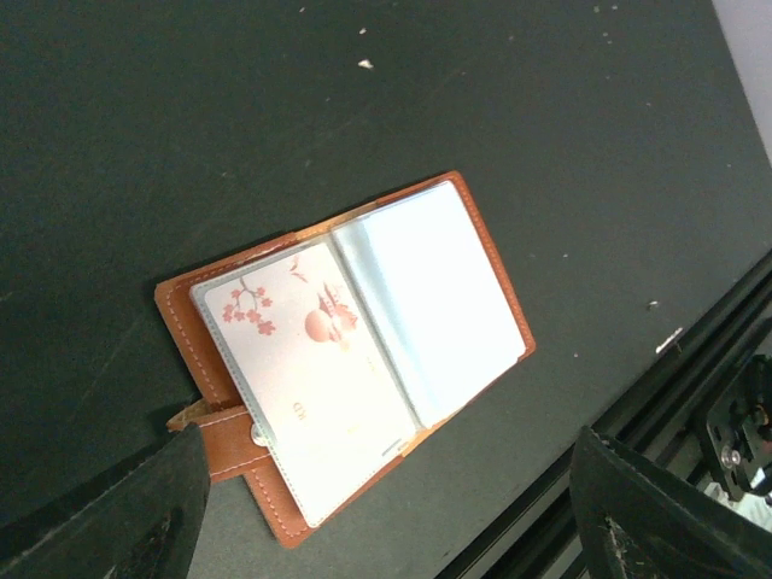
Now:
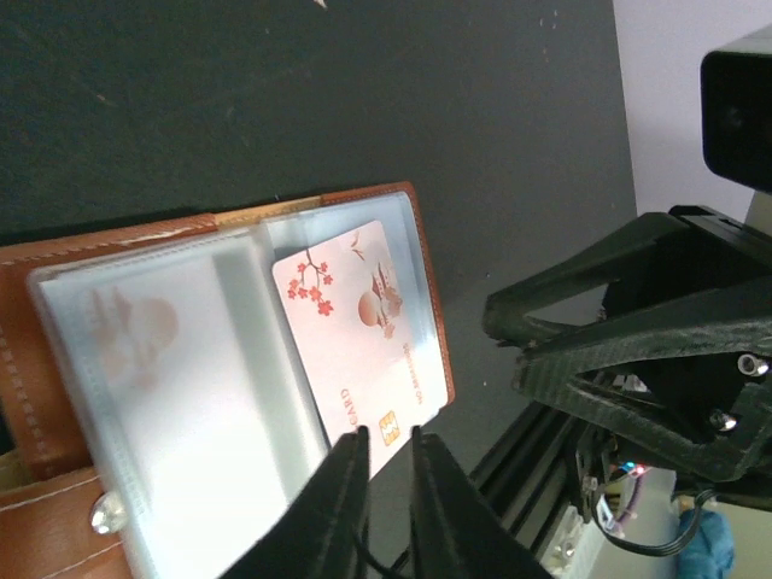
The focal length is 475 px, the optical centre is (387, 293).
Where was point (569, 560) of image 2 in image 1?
hidden
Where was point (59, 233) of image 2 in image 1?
[209, 263]
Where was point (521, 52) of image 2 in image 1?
[575, 43]
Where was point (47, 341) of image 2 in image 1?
[209, 328]
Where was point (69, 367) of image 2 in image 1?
[222, 343]
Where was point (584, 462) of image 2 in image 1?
[720, 435]
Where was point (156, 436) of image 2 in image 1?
[280, 388]
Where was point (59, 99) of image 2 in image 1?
[200, 181]
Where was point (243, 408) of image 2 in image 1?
[340, 371]
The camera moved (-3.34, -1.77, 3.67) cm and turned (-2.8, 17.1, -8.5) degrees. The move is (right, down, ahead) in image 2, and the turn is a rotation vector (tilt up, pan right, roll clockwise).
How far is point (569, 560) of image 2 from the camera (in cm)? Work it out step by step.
Same point in image 1: hidden, so can't triangulate
Estimated depth ≈ 33.4 cm
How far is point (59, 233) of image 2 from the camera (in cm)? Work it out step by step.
Same point in image 1: (209, 263)
Lens distortion: small
With the camera's turn undone = (209, 263) rotated by (2.8, -17.1, 8.5) degrees = (29, 189)
Parallax in y = 189 - 233 = -44 px
Pixels from centre = 189 - 293 = -104 px
Depth = (focal length × move down - pixels from centre × move ahead) / parallax = (475 × (-1.77) - (-104) × 3.67) / (-44) = (-840.75 - (-381.68)) / (-44) = -459.07 / (-44) = 10.4 cm
